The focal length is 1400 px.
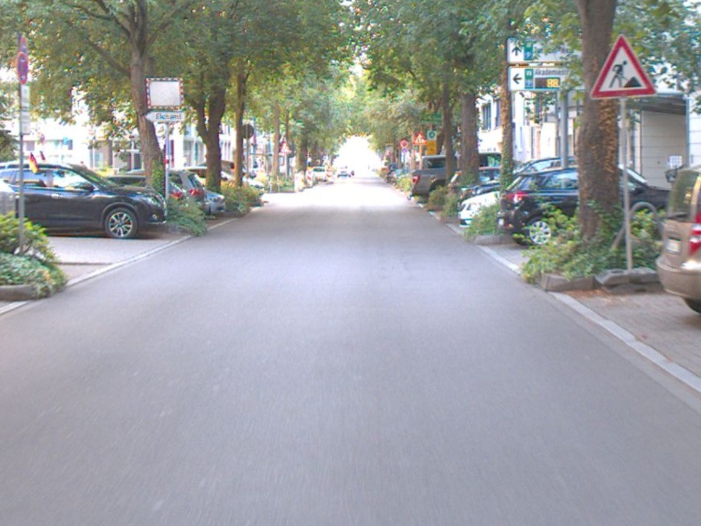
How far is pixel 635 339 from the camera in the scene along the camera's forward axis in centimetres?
1294

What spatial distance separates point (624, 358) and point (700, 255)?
1917 millimetres

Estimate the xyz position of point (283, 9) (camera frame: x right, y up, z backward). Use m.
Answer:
(-2.07, 7.43, -42.85)

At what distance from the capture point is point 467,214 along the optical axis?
33318 millimetres

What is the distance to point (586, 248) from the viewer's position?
1814 cm

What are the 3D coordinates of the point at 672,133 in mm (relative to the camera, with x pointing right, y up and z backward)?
(10412, 3971, -44759)

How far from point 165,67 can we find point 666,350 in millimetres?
28521

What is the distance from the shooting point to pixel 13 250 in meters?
19.2

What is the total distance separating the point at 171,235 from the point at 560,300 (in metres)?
18.8

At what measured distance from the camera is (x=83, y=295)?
18.8 m

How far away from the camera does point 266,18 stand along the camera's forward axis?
42.9m

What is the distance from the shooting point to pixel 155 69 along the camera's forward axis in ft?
117

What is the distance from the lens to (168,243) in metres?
31.1

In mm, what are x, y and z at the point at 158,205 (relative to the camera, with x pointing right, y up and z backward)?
(-4466, 1273, -32675)

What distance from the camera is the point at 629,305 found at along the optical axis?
15.9 metres
